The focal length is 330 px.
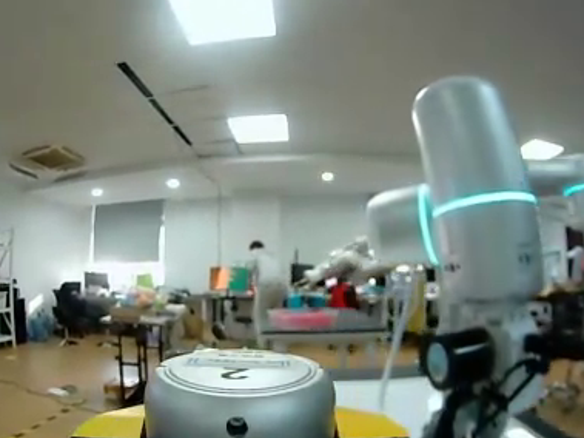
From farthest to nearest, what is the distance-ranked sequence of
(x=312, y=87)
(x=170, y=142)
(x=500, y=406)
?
(x=170, y=142), (x=312, y=87), (x=500, y=406)

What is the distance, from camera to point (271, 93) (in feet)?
9.30

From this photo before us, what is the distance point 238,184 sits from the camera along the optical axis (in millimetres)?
5011

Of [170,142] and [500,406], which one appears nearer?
[500,406]

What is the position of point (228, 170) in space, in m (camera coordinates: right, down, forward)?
(-0.860, -0.686, 4.459)

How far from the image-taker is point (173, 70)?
2.30 meters

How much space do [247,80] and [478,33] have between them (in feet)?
6.29

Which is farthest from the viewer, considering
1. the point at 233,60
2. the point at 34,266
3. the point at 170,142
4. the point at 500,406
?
the point at 34,266

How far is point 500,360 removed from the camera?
196mm

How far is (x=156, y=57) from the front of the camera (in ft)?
6.90

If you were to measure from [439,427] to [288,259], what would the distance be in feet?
15.46

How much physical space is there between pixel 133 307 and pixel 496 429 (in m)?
2.32

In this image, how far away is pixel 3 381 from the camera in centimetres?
186.9

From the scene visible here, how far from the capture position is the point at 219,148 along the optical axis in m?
4.00

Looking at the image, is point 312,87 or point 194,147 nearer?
point 312,87

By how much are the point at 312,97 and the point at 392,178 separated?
243.3 centimetres

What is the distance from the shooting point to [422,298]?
383.8 centimetres

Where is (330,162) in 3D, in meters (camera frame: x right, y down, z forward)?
(0.526, -0.762, 4.357)

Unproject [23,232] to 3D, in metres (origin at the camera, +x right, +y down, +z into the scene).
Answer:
(-4.177, 0.038, 3.886)

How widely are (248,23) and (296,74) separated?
79.4 cm

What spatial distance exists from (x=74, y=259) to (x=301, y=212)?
4138 mm

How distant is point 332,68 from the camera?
248.8 cm

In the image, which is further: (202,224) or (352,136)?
(202,224)
